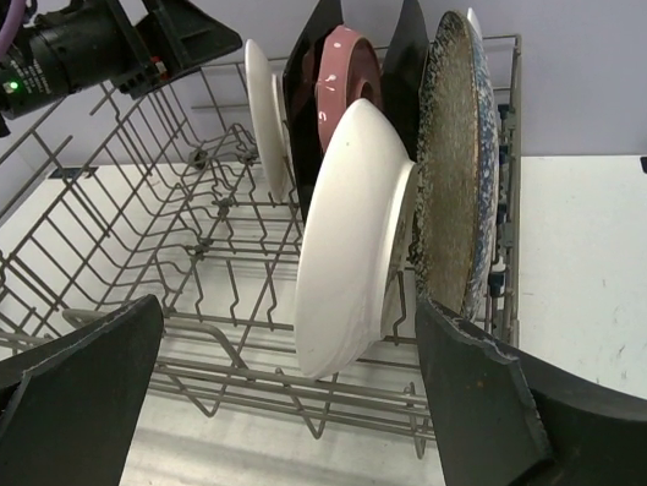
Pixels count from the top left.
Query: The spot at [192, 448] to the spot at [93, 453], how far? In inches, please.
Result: Roughly 16.0 inches
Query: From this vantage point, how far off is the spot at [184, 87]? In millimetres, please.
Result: Roughly 732 millimetres
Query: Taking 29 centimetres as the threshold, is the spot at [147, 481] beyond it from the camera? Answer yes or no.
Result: Yes
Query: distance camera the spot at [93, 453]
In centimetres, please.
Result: Roughly 10.0 centimetres
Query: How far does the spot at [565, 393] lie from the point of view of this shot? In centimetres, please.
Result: Roughly 7.9 centimetres
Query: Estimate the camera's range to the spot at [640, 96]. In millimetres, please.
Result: Roughly 570 millimetres
